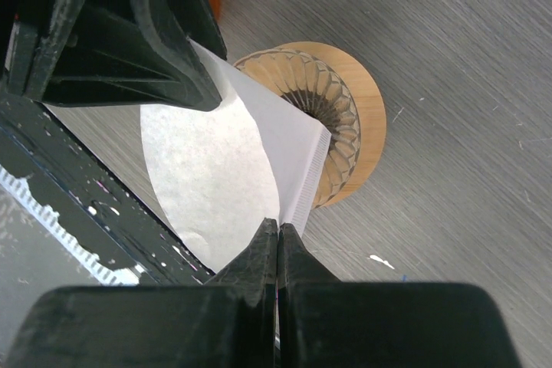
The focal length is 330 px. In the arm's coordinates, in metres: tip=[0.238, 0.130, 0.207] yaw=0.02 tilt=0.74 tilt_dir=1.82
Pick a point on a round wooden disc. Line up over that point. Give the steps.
Round wooden disc: at (350, 70)
Where the gripper would land: (321, 175)
Error right in the picture ≈ 0.029 m
Error up in the picture ≈ 0.084 m
Picture right, in the arm's axes = (cos(yaw), sin(yaw)) = (cos(0.02), sin(0.02)) = (1.000, 0.020)
Picture up, in the arm's axes = (-sin(yaw), cos(yaw)) = (-0.020, 1.000)
Move = error right × picture right + error up × picture up = 0.029 × (1.000, 0.020) + 0.084 × (-0.020, 1.000) = (0.027, 0.085) m
Goal = tip + move = (0.238, 0.130) + (0.027, 0.085) = (0.265, 0.215) m
Length of the move = √(0.027² + 0.085²) = 0.089 m
Lined up before moving (within 0.02 m)? 0.089 ≥ 0.02, so no
